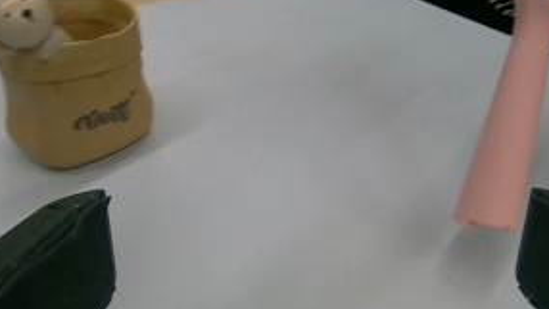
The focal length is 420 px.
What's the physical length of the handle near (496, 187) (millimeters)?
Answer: Approximately 104 millimeters.
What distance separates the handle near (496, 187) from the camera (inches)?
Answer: It's about 7.9 inches away.
